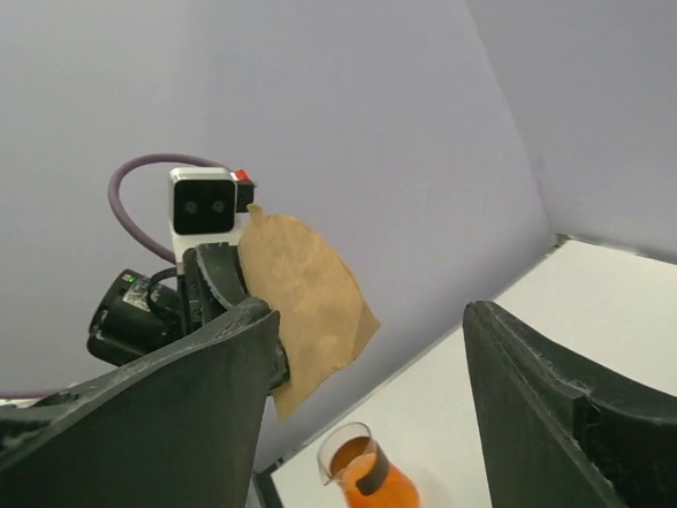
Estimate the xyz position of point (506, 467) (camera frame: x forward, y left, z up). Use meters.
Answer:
(0.107, -0.037, -0.047)

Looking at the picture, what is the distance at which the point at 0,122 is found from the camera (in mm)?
645

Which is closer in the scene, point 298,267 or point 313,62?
point 298,267

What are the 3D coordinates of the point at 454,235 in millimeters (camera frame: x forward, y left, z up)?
(922, -219, 35)

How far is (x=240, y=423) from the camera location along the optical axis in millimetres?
120

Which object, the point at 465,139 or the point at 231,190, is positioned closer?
the point at 231,190

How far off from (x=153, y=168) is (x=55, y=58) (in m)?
0.174

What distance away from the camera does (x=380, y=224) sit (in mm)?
862

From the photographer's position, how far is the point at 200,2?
0.691 m

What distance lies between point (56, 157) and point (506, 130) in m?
0.731

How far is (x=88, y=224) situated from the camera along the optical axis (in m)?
0.704

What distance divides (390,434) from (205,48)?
2.048 ft

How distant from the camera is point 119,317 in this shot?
371 mm

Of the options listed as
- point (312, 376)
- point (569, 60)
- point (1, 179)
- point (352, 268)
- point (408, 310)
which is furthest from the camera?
point (408, 310)

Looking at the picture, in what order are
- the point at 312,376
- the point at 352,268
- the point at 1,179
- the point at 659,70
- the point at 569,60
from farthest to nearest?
the point at 352,268, the point at 569,60, the point at 1,179, the point at 659,70, the point at 312,376

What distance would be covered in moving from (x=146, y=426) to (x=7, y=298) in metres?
0.743

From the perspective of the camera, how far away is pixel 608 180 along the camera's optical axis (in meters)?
0.790

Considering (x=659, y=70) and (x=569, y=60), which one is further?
(x=569, y=60)

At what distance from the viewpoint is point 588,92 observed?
72.3 cm

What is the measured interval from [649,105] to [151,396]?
760 mm

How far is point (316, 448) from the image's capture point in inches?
32.10

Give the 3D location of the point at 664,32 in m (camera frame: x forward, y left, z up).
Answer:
(0.572, -0.400, 0.272)
